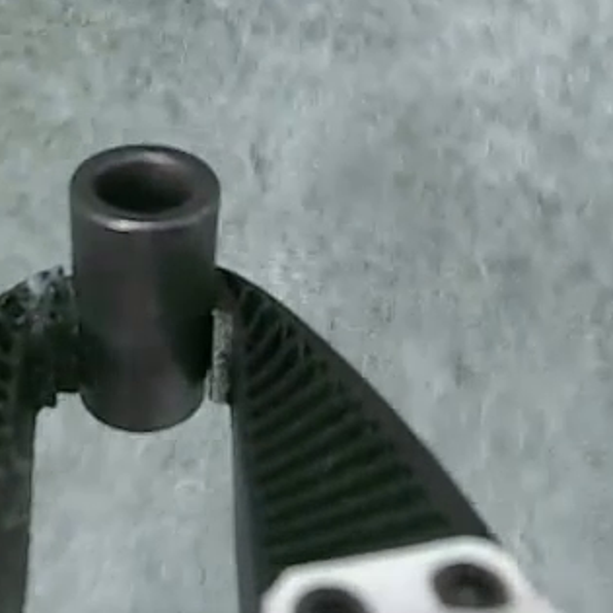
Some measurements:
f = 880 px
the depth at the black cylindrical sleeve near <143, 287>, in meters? approximately 0.114m
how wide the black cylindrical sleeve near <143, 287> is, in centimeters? approximately 2.0cm
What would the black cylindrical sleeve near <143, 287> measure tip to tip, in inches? approximately 1.6in
